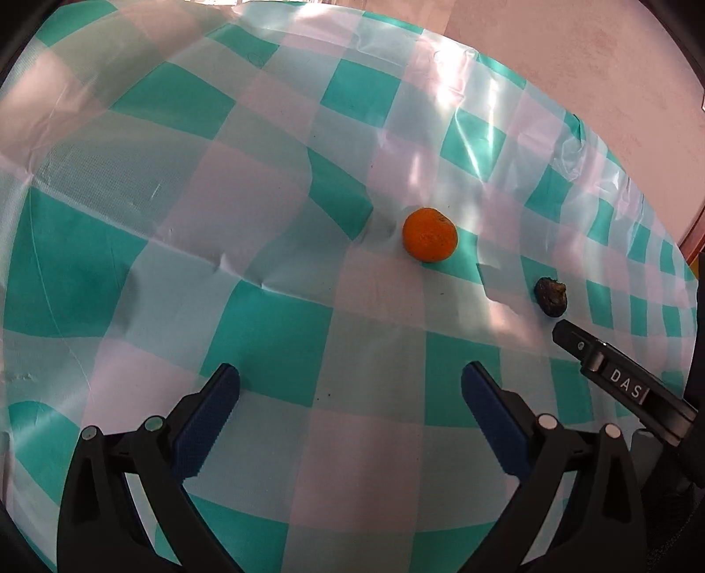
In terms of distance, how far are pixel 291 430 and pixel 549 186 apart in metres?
0.315

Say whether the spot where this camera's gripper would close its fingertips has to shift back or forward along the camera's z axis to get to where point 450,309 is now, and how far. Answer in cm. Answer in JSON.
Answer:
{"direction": "forward", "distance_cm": 4.1}

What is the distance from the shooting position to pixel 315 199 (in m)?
0.139

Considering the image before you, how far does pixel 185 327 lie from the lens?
0.379 feet

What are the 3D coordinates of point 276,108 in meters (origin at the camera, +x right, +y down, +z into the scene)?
(-0.050, -0.121, 0.148)

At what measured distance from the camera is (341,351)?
0.135m

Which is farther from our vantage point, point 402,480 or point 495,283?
point 495,283

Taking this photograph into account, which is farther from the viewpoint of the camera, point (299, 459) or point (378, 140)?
point (378, 140)

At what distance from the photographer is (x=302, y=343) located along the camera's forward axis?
133 millimetres

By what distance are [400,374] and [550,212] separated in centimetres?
25.6

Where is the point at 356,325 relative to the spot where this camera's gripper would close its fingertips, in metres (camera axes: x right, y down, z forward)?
(0.003, -0.015, 0.016)

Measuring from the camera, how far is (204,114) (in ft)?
0.329

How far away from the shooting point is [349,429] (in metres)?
0.111

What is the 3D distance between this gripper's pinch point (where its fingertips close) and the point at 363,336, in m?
0.018

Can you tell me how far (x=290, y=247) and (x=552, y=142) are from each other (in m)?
0.275

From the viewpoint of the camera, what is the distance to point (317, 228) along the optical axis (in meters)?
0.148

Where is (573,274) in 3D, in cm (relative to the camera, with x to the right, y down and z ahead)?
(25.6, -1.7, 23.6)

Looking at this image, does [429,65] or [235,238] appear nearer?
[235,238]

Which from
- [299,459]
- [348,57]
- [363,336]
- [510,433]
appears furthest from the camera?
[348,57]

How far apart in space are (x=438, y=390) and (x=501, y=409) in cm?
6.0

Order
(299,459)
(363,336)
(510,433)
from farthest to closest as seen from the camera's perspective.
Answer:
(363,336), (299,459), (510,433)

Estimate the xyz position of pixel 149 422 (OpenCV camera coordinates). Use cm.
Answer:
(-6.2, 4.1, 5.9)

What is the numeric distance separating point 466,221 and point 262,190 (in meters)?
0.183

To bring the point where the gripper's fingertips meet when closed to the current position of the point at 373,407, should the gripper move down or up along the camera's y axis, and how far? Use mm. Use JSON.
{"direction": "down", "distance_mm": 21}

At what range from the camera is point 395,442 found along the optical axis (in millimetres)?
112

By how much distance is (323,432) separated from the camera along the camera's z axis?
10.8 cm

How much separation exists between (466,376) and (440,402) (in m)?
0.032
